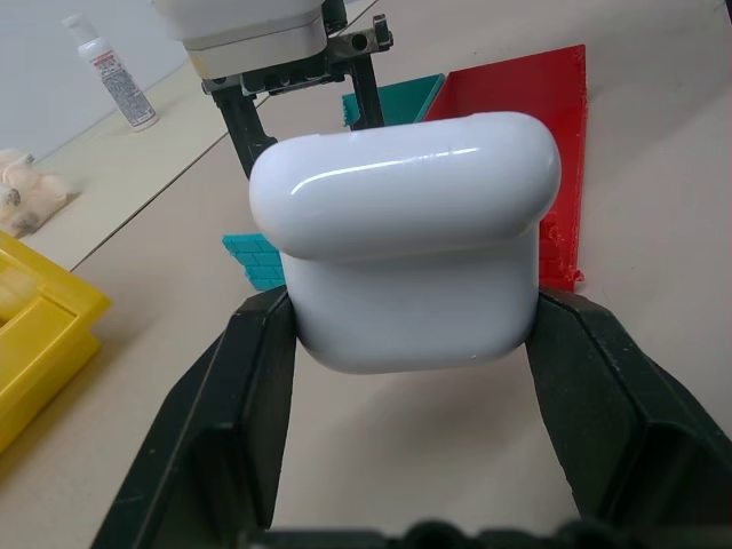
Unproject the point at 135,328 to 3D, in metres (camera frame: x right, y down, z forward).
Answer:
(-0.114, 0.025, 0.225)

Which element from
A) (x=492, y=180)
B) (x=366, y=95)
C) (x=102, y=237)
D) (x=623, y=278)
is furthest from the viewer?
(x=102, y=237)

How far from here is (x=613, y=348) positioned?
0.068m

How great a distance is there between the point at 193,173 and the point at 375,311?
1.076 feet

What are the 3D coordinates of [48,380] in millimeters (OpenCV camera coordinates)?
(-137, 45, 195)

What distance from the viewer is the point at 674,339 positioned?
124 mm

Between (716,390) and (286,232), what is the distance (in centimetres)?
11.0

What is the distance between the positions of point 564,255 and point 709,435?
0.103m

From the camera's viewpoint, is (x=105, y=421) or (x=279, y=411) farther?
(x=105, y=421)

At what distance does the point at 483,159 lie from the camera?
0.068 m

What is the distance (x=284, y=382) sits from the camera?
3.45 inches

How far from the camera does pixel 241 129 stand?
0.604 feet

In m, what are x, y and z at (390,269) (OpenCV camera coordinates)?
(0.005, -0.002, 0.083)

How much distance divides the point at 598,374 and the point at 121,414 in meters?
0.181

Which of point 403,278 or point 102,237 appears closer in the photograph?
point 403,278

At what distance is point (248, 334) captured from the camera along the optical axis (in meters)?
0.076

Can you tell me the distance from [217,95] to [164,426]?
0.147 m

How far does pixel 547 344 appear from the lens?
0.285ft

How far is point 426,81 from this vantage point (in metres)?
0.261

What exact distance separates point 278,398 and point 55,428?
0.165m

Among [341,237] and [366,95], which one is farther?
[366,95]

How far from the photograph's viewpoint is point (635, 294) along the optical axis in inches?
5.51

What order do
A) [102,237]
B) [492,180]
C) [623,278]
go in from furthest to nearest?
[102,237] → [623,278] → [492,180]
